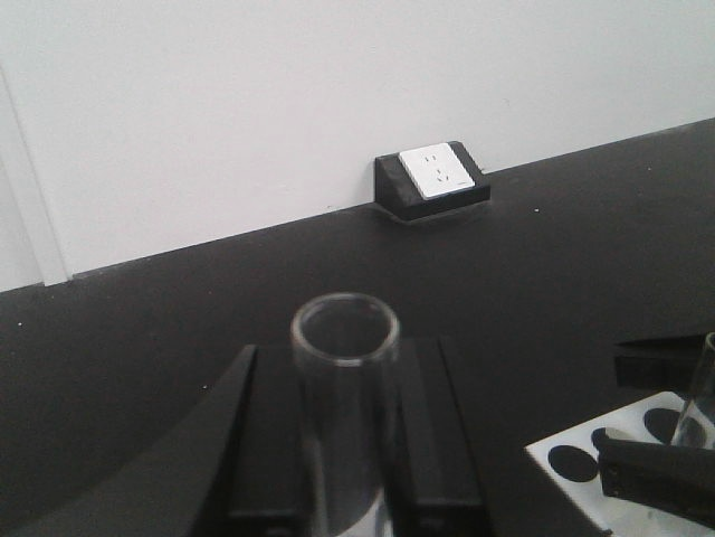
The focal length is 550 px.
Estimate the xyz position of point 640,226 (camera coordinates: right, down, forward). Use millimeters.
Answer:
(376, -24, 717)

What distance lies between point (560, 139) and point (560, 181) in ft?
0.43

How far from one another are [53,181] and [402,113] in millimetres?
458

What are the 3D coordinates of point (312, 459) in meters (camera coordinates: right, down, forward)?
(-0.006, 0.036, 0.092)

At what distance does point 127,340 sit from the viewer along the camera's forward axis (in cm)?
54.0

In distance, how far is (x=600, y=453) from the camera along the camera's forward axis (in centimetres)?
22.2

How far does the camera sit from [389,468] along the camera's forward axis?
0.291ft

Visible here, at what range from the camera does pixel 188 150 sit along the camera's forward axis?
67.1cm

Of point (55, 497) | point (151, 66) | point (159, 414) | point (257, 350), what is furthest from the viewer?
point (151, 66)

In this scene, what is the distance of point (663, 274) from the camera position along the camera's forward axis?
60.9 centimetres

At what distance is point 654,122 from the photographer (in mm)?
1059

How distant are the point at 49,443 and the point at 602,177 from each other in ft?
2.67

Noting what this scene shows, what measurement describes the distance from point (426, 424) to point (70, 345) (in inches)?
21.03

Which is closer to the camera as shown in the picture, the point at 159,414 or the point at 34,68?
the point at 159,414

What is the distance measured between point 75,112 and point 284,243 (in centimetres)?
28.0

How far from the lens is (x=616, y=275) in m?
0.61

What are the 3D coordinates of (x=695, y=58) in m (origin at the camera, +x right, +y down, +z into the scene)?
(0.651, -0.350, 1.043)

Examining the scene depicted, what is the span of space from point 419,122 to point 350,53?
0.15m

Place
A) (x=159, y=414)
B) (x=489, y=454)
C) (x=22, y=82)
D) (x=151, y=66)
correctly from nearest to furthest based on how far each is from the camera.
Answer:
(x=489, y=454) → (x=159, y=414) → (x=22, y=82) → (x=151, y=66)

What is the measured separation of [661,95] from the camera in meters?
1.04

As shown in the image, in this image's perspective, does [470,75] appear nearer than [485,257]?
No

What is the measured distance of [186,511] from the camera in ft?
0.21

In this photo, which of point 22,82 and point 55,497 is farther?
point 22,82
